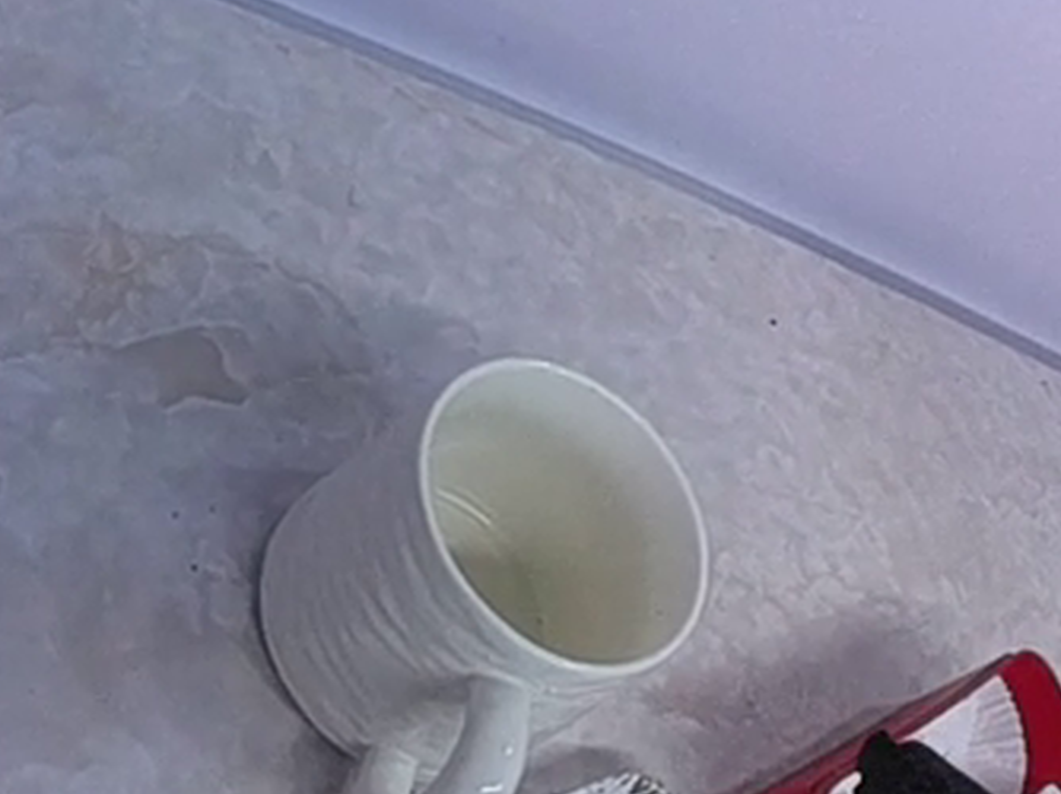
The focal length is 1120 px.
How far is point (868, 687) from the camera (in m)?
0.407
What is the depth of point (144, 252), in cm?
36.9
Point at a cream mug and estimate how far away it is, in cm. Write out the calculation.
Pixel: (500, 560)
Edges: (321, 731), (647, 423)
Apparent size = √((647 - 321)² + (731 - 423)²) = 448 px
Physical size ≈ 12.3 cm
Distance = focal length · physical size / apparent size = 1120 · 12.3 / 448 = 30.8 cm
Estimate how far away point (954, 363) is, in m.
0.604
